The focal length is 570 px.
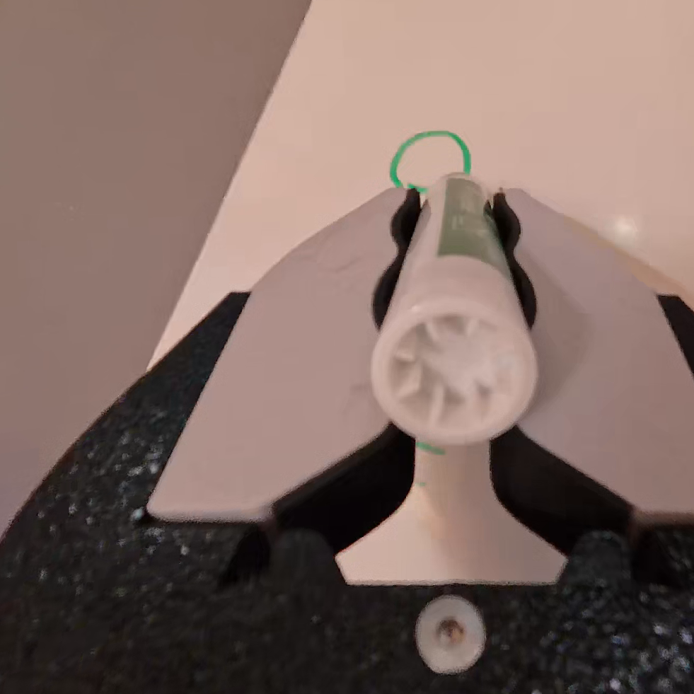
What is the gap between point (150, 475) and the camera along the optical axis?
2.96 inches

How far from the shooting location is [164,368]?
3.45 inches

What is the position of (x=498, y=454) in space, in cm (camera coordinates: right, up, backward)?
(2.2, -1.4, -8.0)

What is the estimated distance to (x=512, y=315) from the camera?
0.061 meters

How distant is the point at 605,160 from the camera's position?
0.156 meters

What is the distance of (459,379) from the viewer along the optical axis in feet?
0.213

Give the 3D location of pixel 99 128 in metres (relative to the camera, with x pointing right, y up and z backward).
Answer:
(-0.089, 0.085, -0.222)

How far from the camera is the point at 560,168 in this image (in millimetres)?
161

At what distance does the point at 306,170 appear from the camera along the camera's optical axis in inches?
7.54

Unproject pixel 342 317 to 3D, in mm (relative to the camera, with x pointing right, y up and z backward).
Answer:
(0, 6, -91)

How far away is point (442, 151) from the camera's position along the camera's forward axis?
0.174 meters

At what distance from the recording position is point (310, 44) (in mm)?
192
